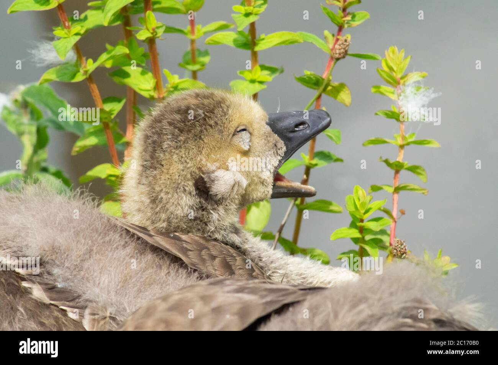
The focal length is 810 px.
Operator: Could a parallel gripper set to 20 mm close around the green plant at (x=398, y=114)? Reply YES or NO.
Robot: NO.
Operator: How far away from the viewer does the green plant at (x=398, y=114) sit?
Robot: About 401 mm.
